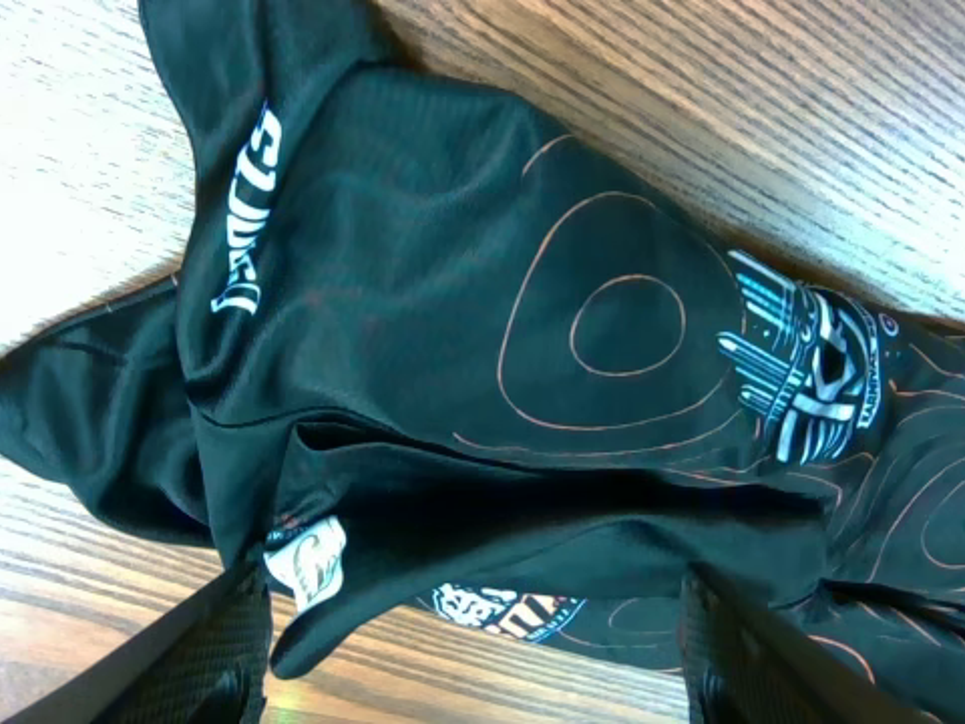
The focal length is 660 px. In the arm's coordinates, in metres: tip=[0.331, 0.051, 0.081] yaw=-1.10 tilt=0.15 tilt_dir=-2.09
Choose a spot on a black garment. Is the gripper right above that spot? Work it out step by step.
Black garment: at (463, 358)
Going straight down, the gripper lands at: (453, 352)
Offset right in the image ~ 0.001 m
Offset up in the image ~ -0.002 m
Image right, in the arm's axes = (cos(yaw), sin(yaw)) = (cos(-1.10), sin(-1.10)) = (0.454, -0.891)
Image up, in the arm's axes = (-sin(yaw), cos(yaw)) = (0.891, 0.454)
Move = offset right * image right + offset up * image up = 0.001 * (0.454, -0.891) + (-0.002) * (0.891, 0.454) = (-0.001, -0.002) m
Target = tip + move = (0.331, 0.051) + (-0.001, -0.002) = (0.330, 0.049) m
Distance to move = sqrt((-0.001)**2 + (-0.002)**2) = 0.002 m
Lined up (within 0.02 m)? 0.002 < 0.02, so yes
